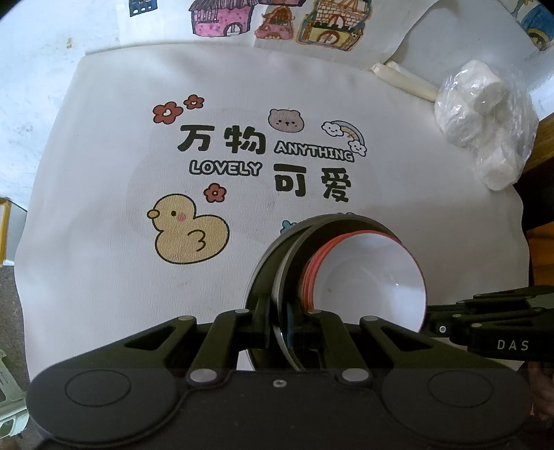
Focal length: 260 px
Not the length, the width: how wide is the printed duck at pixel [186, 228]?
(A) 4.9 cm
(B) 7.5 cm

(A)

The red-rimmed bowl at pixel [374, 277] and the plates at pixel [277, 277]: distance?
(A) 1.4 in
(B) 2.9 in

(B)

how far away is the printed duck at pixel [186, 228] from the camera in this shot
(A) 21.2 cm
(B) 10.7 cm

(A)

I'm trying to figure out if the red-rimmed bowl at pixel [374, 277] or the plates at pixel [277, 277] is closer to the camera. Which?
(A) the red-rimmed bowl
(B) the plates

(B)

